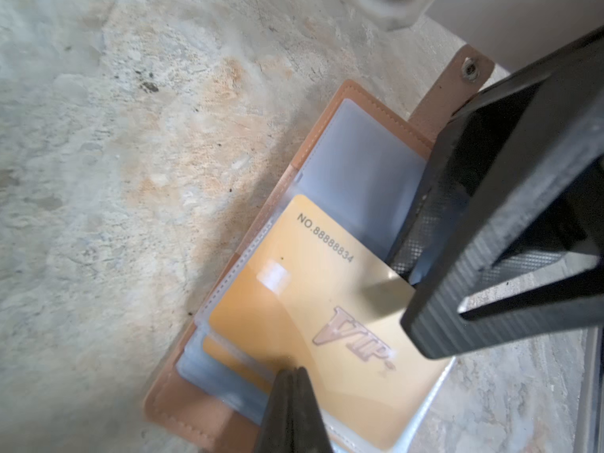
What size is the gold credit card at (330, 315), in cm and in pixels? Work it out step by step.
Real span: about 7.6 cm
Edge pixels: (250, 257), (431, 387)
Apparent span = sqrt((431 - 250)^2 + (387 - 257)^2) = 223 px
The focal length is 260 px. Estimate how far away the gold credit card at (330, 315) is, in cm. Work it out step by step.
Depth = focal length * real span / apparent span = 260 * 7.6 / 223 = 8.9 cm
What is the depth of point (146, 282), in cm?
9.5
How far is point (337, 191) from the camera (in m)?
0.119
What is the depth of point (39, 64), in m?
0.098
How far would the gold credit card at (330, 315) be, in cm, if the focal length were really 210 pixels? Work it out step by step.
Depth = focal length * real span / apparent span = 210 * 7.6 / 223 = 7.2 cm
